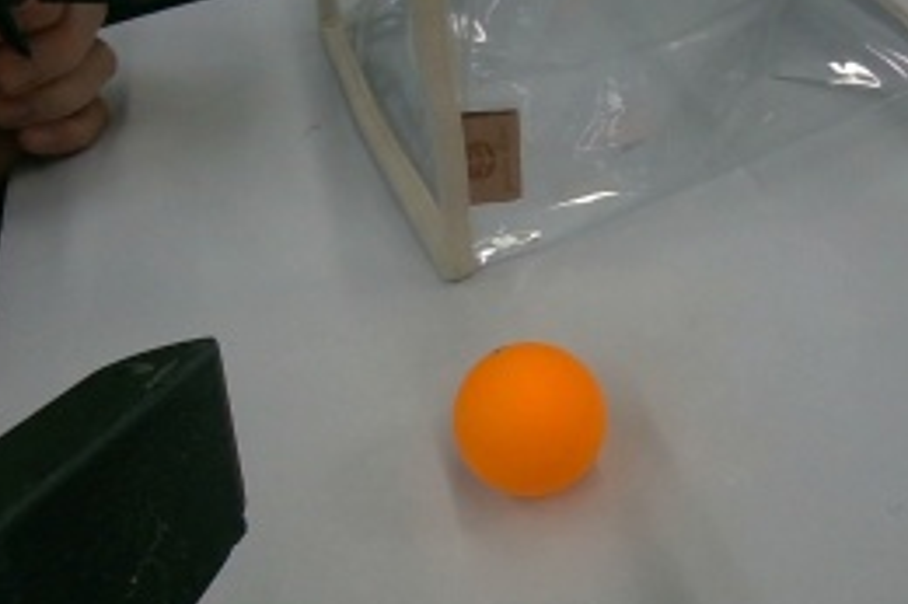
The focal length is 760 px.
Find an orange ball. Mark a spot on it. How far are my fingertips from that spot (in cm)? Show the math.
Where the fingertips would meet: at (617, 421), depth: about 11.2 cm
Orange ball: at (529, 420), depth: about 18.6 cm
Ahead = object depth - fingertip depth = 18.6 - 11.2 = 7.4 cm
Right of the fingertips: about -1.6 cm
Down from the fingertips: about 0.4 cm
Straight-line distance = sqrt(ahead^2 + right^2 + down^2) = sqrt(7.4^2 + (-1.6)^2 + 0.4^2) = 7.6 cm
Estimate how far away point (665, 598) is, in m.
0.188
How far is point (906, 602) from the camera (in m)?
0.182
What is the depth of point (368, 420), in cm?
23.1
